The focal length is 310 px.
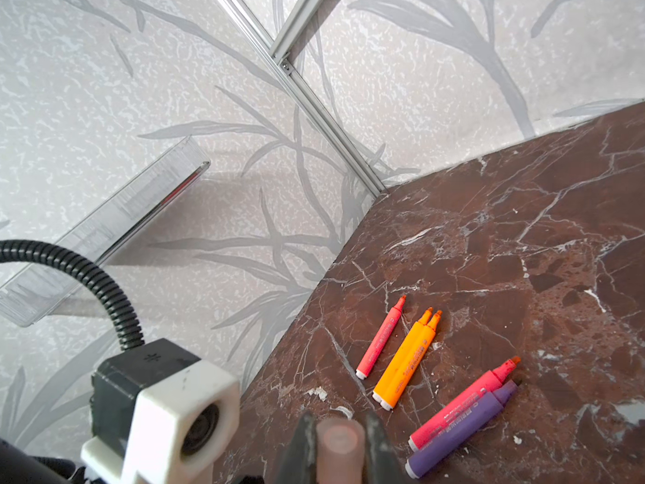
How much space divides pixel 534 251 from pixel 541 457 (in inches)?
7.91

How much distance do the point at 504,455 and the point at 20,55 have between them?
2.734ft

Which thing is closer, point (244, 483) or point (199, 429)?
point (199, 429)

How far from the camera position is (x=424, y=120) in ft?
2.08

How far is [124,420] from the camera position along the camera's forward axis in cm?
11.2

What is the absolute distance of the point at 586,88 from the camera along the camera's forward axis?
433mm

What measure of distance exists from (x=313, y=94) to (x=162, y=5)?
33.7 cm

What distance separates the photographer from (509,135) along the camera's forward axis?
21.46 inches

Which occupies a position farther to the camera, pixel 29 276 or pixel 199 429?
pixel 29 276

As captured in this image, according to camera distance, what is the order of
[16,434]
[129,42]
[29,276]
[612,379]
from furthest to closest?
[129,42] → [16,434] → [29,276] → [612,379]

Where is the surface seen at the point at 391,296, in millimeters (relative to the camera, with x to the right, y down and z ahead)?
(107, 78, 475)

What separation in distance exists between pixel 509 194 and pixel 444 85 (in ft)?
0.79

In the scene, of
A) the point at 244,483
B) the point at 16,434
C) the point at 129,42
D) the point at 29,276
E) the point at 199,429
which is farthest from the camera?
the point at 129,42

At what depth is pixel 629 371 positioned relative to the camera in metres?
0.21

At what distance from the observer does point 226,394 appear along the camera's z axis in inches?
4.70

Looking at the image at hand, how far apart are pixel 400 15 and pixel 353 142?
1.015 ft

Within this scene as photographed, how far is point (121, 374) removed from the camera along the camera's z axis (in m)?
0.12

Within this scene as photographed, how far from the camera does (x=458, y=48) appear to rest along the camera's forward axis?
1.651ft

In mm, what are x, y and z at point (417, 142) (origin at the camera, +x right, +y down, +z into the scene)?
(210, -203, 681)

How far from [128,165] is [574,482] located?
28.54 inches

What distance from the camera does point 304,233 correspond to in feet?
2.51

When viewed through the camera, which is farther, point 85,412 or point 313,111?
point 313,111

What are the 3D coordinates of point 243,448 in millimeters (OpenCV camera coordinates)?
(-122, 301, 485)
